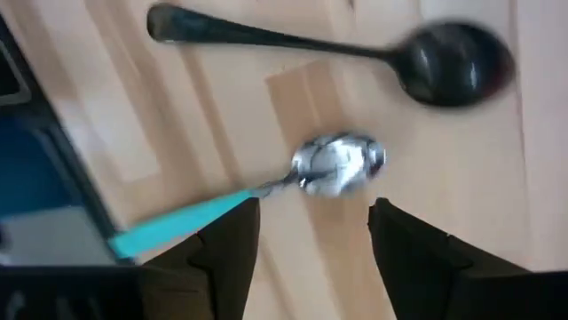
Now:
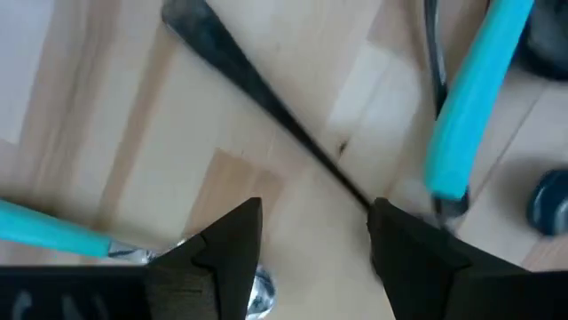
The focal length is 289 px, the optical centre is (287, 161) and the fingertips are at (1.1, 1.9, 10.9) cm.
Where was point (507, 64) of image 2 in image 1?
out of view
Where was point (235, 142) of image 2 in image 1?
[273, 66]
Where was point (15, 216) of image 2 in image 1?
[186, 215]
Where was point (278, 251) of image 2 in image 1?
[367, 117]
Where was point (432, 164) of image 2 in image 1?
out of view
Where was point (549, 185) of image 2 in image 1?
out of view
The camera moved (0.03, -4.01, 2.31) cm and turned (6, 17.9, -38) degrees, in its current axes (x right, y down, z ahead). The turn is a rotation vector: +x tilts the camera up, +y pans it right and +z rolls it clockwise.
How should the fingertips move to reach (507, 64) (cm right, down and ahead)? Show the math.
Same point in image 1: out of view, so can't triangulate
Depth ≈ 11.8 cm
Right of the camera = (x − centre x) × depth / focal length = (507 − 287) × 11.8 / 289 = 9.0 cm
Down from the camera = (y − centre y) × depth / focal length = (64 − 161) × 11.8 / 289 = -4.0 cm
From the fingertips = (right, down, depth) − fingertips = (9.0, -4.0, 11.8) − (1.1, 1.9, 10.9) = (7.9, -5.9, 0.9) cm
If I closed now, would that point be between the fingertips? no
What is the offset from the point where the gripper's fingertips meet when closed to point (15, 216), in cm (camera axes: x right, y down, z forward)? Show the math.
Same point in image 1: (186, 215)
Lens distortion: small
Without the rotation = (186, 215) rotated by (-6, -17.9, 38) degrees = (46, 135)
Shift in y = 135 − 216 = -81 px
Pixels from centre = 135 − 161 = -26 px
Depth = (focal length × move down − pixels from centre × move ahead) / shift = (289 × (-4.01) − (-26) × 2.31) / (-81) = (-1158.89 − (-60.06)) / (-81) = -1098.83 / (-81) = 13.6 cm
Right of the camera ≈ -13.0 cm
Down from the camera ≈ 2.6 cm
From the fingertips = (right, down, depth) − fingertips = (-13.0, 2.6, 13.6) − (1.1, 1.9, 10.9) = (-14.1, 0.7, 2.7) cm
If I closed now, would that point be between the fingertips? no
